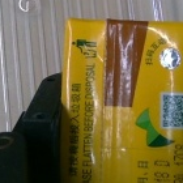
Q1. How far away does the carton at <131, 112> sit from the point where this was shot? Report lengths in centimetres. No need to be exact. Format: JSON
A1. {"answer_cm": 7}

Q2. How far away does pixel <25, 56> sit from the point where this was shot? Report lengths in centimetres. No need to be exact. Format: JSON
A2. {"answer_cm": 22}

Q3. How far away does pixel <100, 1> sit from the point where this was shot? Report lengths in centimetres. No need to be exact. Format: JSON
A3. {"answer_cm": 22}

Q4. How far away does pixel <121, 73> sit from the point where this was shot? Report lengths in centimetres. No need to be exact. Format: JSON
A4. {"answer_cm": 7}

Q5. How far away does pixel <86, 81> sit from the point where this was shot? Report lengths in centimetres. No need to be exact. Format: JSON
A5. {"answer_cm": 8}

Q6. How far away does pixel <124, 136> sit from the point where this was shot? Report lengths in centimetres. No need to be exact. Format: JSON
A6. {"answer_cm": 7}

